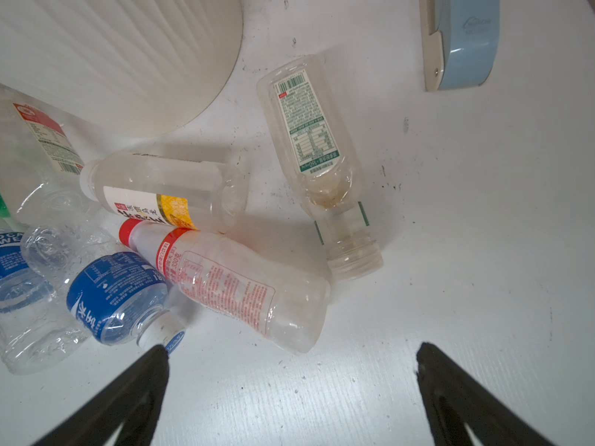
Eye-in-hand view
**Would you say point (353, 313) sits under 50 cm away from the camera? True or false?**
True

**How far into the scene is point (390, 235), counting from the camera?**
21.9 cm

**Give me the direct distance from point (151, 236) to point (6, 301).**
13.4 cm

**Range to point (129, 281)?**
20.4 cm

**Point (151, 236) is how far from the camera?**
22.2 cm

**distance from camera to point (6, 301)?**
21.6 cm

**Please determine how far apart point (238, 307) and point (353, 313) are.**
9.9 cm

**Measure the straight-line distance from point (185, 100) to point (129, 281).**
16.3 cm

